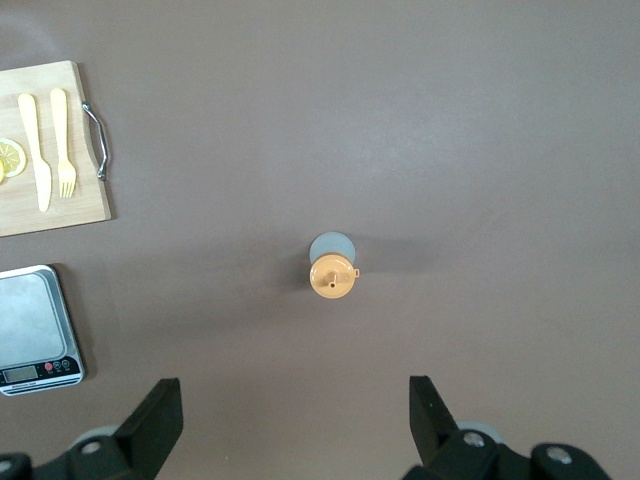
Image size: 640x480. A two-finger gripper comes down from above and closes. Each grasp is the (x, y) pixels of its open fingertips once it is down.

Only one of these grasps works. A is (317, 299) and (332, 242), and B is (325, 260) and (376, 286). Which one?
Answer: A

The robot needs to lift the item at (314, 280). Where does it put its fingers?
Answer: [[303, 272], [365, 272]]

